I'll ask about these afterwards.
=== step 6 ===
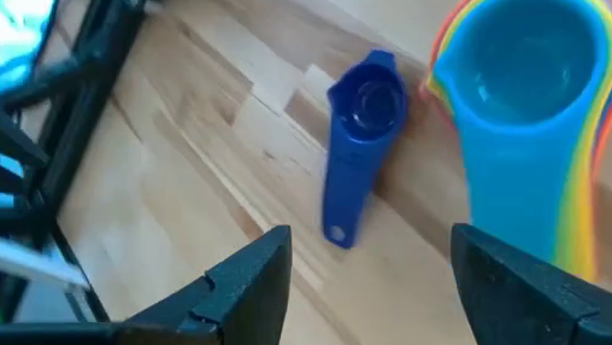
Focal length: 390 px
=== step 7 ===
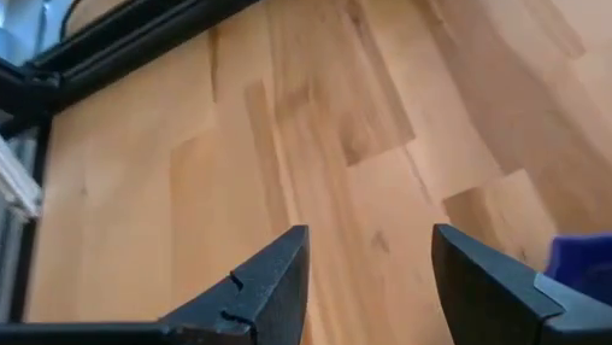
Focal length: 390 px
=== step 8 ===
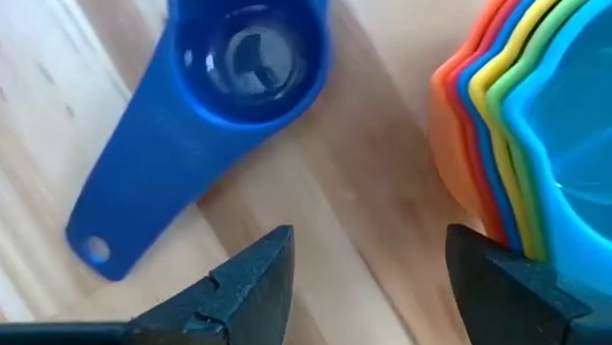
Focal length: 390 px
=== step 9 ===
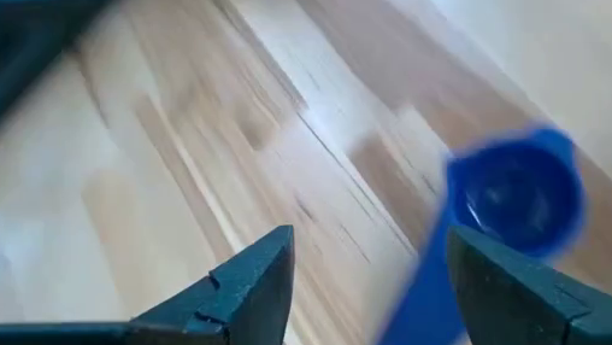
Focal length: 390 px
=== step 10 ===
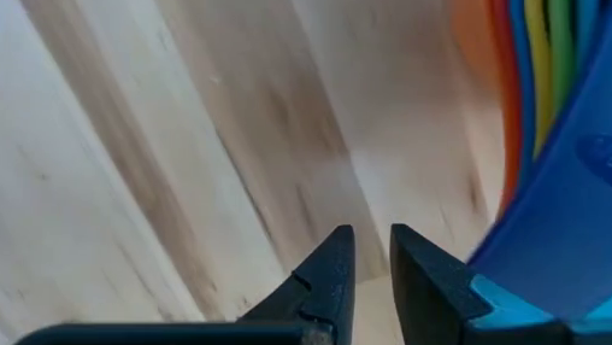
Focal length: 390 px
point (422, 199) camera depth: 15 cm.
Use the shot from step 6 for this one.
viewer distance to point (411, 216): 25 cm.
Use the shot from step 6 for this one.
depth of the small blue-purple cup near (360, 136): 26 cm.
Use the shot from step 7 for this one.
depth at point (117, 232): 30 cm.
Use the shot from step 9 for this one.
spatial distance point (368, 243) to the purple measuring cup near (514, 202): 7 cm.
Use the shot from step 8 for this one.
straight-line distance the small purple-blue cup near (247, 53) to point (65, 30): 7 cm.
